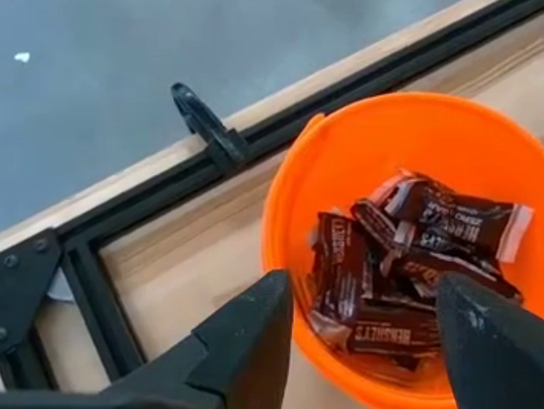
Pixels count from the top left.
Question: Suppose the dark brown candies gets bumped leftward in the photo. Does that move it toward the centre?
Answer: Yes

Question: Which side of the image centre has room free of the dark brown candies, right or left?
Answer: Left

